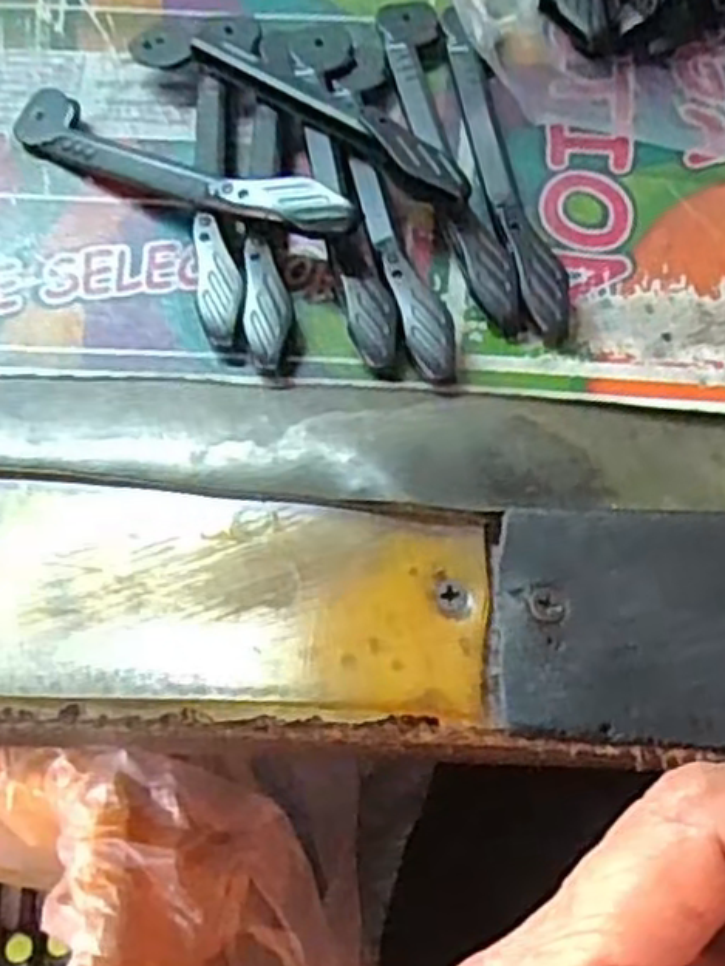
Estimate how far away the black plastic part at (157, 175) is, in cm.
25.8
